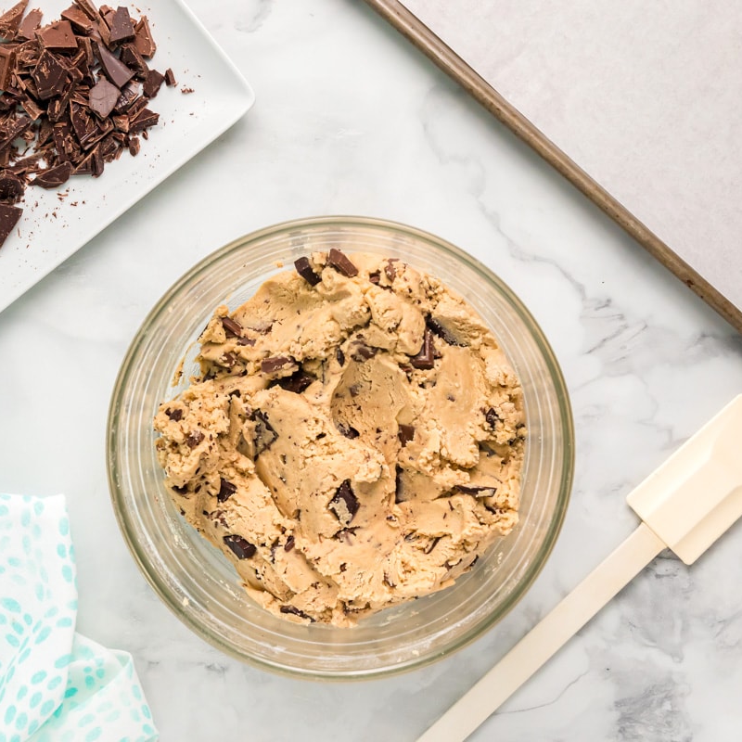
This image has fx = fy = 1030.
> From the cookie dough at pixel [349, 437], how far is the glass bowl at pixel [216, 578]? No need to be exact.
~110 mm
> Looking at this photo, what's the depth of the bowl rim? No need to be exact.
The bowl rim sits about 548 mm away.
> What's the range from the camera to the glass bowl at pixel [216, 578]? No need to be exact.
The glass bowl at pixel [216, 578] sits about 570 mm away.
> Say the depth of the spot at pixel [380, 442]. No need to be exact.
About 543 mm.
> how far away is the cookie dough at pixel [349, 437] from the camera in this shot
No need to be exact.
549 mm, roughly.
